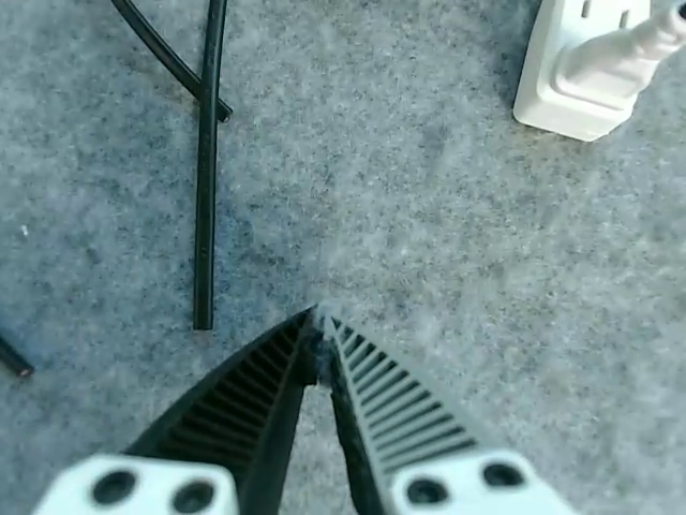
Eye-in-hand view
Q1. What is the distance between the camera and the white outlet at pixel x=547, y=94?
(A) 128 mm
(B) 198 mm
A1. (B)

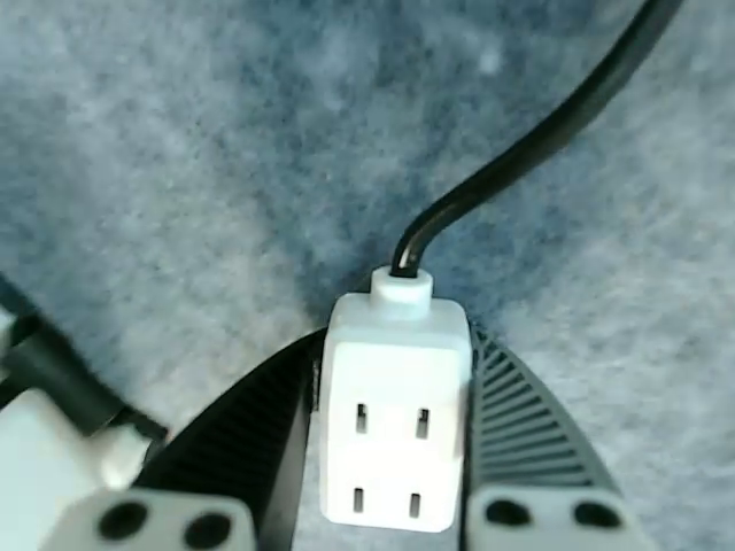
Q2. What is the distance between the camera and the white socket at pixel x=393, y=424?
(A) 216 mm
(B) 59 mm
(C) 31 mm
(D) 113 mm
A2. (D)

